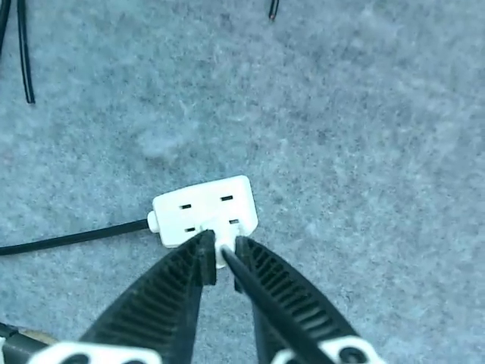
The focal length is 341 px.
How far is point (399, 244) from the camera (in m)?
0.176
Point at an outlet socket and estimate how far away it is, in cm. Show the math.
Position in the image: (203, 207)
Opposite edges: (149, 223), (254, 203)
Apparent size = sqrt((254 - 149)^2 + (223 - 203)^2) = 107 px
Actual size: about 5.8 cm
Depth = focal length * actual size / apparent size = 341 * 5.8 / 107 = 18.5 cm
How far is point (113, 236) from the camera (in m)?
0.197
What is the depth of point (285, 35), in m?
0.173
